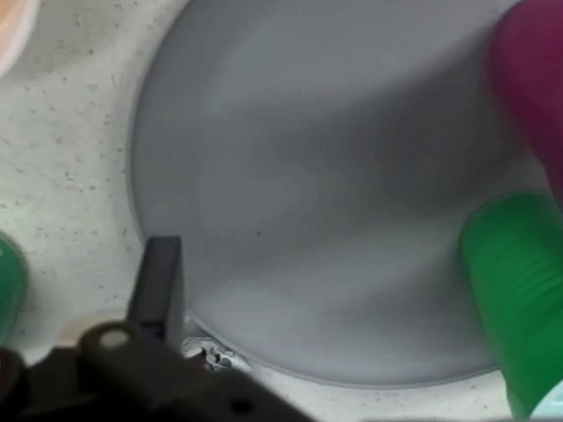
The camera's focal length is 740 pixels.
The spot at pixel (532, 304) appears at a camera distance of 30 cm.
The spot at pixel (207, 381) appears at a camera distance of 10 cm.
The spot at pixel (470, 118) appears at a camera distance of 34 cm.
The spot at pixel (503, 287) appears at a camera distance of 32 cm.
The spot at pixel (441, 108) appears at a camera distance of 33 cm.
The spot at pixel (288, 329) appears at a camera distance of 39 cm.
